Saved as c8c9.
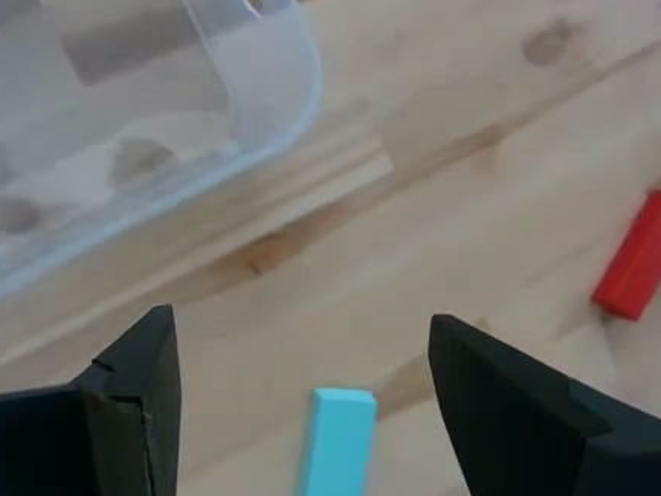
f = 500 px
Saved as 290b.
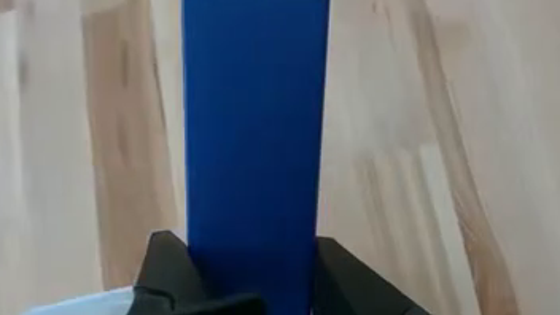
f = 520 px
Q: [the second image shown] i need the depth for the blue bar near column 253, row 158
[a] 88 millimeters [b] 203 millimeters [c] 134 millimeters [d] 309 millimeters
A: a
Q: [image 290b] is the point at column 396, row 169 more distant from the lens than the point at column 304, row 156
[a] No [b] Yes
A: b
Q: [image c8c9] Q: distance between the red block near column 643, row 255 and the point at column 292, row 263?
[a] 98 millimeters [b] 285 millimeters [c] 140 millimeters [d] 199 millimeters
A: d
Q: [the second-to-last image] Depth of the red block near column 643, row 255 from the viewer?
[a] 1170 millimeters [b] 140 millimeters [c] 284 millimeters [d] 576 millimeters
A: c
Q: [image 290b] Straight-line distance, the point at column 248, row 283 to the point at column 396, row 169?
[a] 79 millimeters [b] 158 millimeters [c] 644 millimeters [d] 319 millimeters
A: b
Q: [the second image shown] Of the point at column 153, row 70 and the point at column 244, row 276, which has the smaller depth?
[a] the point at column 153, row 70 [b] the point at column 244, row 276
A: b
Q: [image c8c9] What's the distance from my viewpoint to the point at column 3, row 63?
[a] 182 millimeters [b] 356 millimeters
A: a
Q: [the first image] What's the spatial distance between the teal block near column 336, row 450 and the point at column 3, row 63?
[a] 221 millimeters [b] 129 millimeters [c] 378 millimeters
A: a
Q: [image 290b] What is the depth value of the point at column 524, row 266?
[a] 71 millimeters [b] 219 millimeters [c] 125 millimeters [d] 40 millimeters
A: b
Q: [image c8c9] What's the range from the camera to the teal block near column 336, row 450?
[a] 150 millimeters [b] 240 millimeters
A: b
